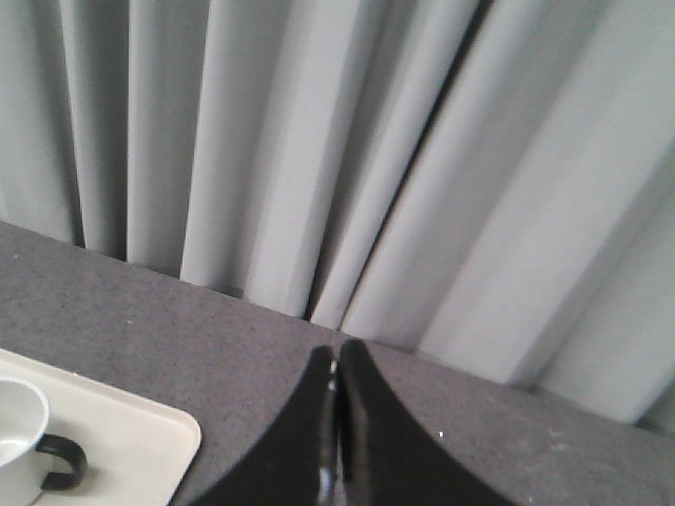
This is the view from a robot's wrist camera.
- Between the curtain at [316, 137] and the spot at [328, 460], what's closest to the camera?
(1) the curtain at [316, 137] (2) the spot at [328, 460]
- 2
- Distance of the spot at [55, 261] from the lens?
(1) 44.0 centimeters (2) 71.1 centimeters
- 2
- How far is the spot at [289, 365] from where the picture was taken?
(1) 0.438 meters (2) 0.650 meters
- 2
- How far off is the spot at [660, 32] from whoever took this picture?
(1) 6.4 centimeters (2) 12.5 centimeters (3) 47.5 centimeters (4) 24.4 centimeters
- 3
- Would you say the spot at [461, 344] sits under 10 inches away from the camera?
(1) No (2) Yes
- 1
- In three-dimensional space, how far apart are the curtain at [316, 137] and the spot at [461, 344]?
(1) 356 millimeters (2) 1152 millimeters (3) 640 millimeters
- 1
